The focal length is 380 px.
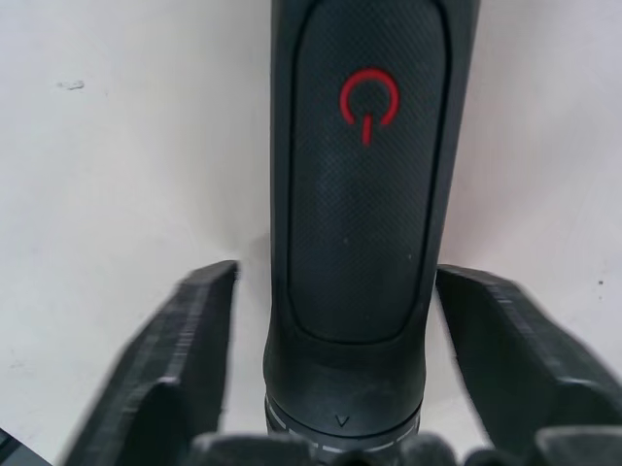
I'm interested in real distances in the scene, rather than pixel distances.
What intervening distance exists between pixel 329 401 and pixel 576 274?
0.070 metres

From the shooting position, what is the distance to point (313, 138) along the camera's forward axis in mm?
64

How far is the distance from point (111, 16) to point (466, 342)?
0.336 feet

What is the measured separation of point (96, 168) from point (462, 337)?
3.75 inches

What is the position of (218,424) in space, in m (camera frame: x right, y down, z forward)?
(-0.019, 0.039, 0.075)

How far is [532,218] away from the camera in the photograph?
0.089m

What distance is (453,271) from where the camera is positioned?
0.091 meters

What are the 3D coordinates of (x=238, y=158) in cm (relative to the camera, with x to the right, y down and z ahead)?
(-1.7, -1.7, 8.6)

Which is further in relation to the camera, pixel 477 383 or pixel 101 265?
pixel 101 265

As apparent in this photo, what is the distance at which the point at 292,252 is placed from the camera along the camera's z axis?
7.4 centimetres

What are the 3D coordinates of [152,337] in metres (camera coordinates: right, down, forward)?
(-0.027, 0.018, 0.064)

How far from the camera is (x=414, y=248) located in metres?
0.071

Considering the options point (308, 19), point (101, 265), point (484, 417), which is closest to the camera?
point (308, 19)

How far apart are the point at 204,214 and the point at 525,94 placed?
0.076m

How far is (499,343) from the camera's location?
70 mm

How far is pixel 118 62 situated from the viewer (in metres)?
0.080

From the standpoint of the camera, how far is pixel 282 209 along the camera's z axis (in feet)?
0.236

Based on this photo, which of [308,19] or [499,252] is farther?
[499,252]

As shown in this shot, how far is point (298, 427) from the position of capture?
0.086m

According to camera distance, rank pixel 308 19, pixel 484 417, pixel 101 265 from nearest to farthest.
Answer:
pixel 308 19 < pixel 484 417 < pixel 101 265

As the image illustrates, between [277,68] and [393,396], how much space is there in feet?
0.231
